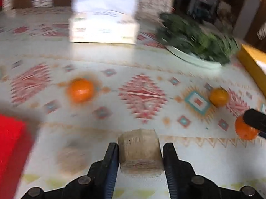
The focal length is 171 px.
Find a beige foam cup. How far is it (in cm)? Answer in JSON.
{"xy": [139, 155], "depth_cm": 11.1}
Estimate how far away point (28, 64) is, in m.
0.25
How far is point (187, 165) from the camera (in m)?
0.09
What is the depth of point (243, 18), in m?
2.28
